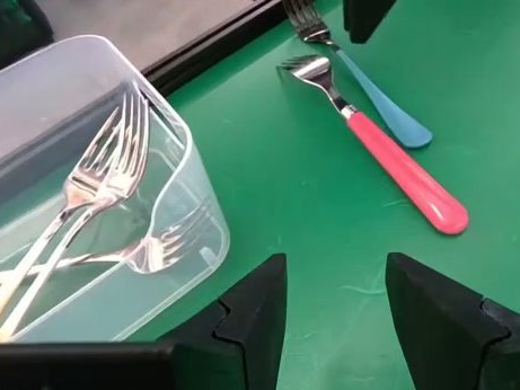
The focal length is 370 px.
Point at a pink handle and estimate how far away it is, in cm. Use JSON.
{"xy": [443, 210], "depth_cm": 19.5}
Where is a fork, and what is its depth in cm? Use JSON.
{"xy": [414, 135], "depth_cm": 23.2}
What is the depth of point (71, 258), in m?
0.210
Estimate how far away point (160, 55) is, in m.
0.305
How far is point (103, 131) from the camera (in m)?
0.237
